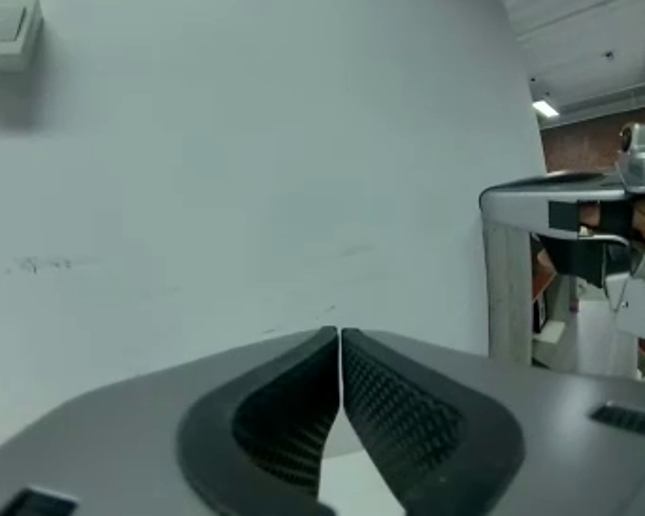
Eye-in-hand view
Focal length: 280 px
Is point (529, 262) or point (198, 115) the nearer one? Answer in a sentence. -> Between point (529, 262) and point (198, 115), the one closer to the camera is point (198, 115).
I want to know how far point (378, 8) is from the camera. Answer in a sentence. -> From where the picture was taken, point (378, 8) is about 48.7 centimeters away.
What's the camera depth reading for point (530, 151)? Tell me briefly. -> Looking through the camera, point (530, 151) is about 108.6 centimeters away.
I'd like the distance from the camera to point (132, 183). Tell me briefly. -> The picture puts point (132, 183) at a depth of 29.2 centimeters.
